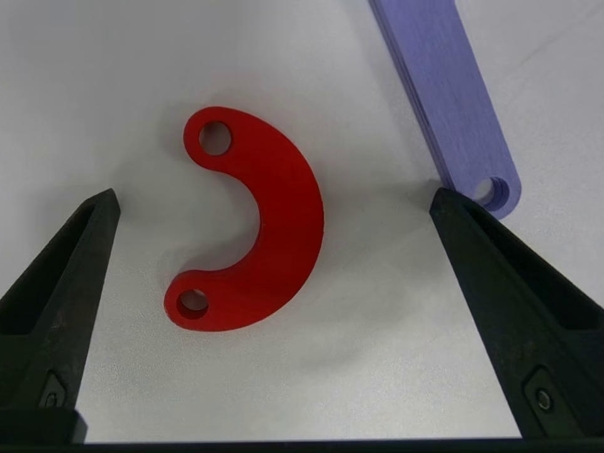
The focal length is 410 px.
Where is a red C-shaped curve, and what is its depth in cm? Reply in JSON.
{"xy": [248, 288], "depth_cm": 12.2}
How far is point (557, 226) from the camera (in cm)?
12.2
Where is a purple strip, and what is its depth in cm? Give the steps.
Location: (419, 22)
Edges: (417, 116), (486, 89)
Size in the image = sqrt((486 - 417)^2 + (116 - 89)^2) = 74 px
Actual size: about 1.9 cm
Distance = focal length * actual size / size in the image = 410 * 1.9 / 74 = 10.5 cm
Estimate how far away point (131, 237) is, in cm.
12.4
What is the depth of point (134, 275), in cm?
12.7
